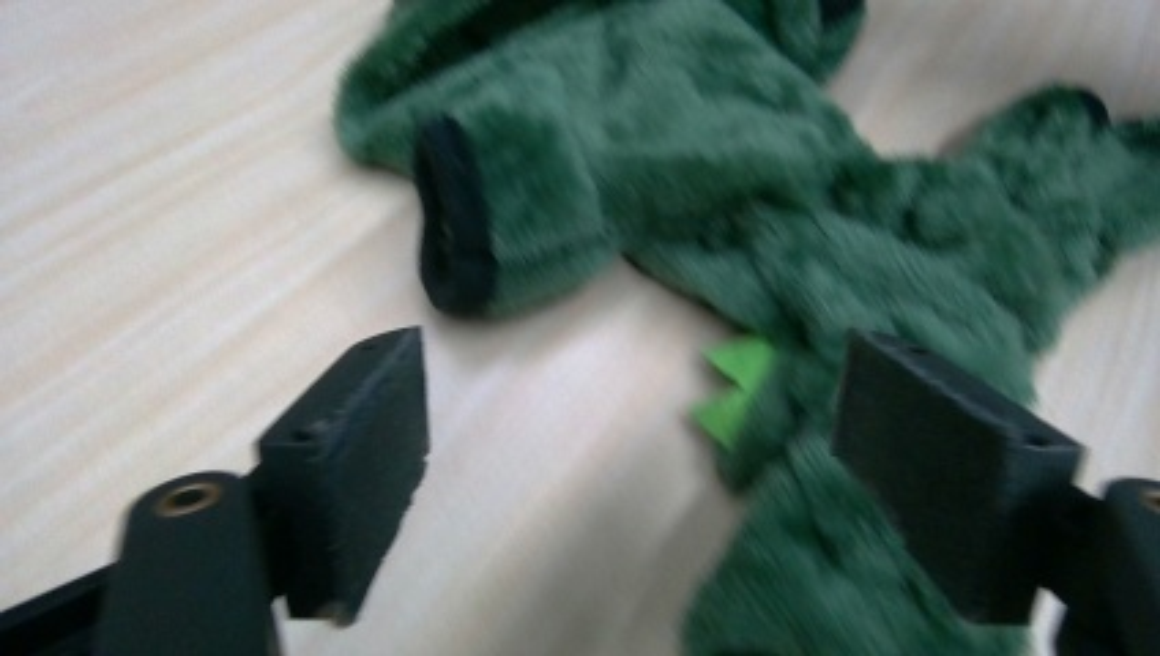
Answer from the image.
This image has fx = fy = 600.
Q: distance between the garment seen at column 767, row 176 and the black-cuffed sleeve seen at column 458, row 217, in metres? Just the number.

0.083

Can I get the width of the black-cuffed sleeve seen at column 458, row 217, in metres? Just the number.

0.045

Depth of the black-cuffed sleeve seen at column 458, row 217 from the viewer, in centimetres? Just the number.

14.4

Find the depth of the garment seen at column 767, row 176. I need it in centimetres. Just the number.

16.1

